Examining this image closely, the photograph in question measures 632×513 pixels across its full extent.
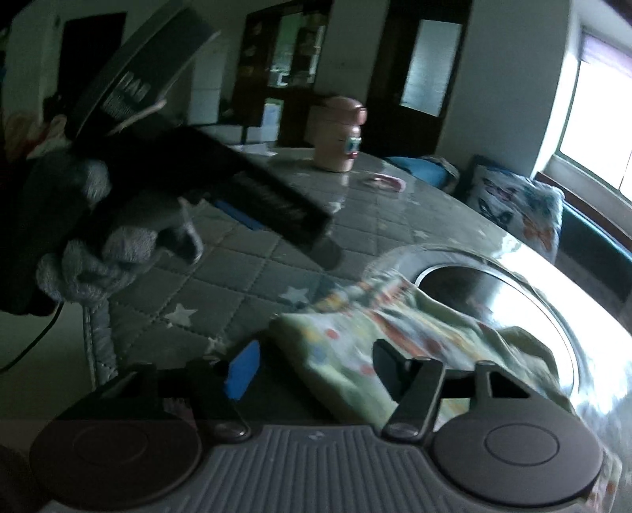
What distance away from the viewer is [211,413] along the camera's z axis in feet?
0.197

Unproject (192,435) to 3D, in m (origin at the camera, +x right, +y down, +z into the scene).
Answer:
(-0.025, 0.033, 0.050)

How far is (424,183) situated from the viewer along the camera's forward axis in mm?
673

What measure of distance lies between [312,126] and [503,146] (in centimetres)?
212.7

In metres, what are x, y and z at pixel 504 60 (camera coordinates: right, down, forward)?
(1.354, -1.525, 1.350)

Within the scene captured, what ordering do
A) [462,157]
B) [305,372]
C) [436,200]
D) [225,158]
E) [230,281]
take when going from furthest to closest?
[462,157], [436,200], [230,281], [305,372], [225,158]

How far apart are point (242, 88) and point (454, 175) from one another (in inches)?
164.02

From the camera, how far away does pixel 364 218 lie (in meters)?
0.417

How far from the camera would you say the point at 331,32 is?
246.5 centimetres

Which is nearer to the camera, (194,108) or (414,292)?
(414,292)

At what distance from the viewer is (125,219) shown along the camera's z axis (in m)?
0.124

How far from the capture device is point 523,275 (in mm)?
392

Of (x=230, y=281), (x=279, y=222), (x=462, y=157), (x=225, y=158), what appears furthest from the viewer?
(x=462, y=157)

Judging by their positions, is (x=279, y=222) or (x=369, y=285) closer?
(x=279, y=222)

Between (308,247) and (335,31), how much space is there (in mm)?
3489

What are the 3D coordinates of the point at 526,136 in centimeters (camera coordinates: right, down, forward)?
(144.5, -94.0, 146.2)

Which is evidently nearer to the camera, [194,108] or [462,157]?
[462,157]

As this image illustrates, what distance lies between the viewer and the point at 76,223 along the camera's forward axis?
0.338 ft

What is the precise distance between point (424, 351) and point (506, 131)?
2.139 metres

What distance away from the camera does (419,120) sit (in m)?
2.304

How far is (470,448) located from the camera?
4.5 centimetres

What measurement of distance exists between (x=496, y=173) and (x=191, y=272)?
1.842m

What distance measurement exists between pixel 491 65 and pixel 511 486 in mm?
2442
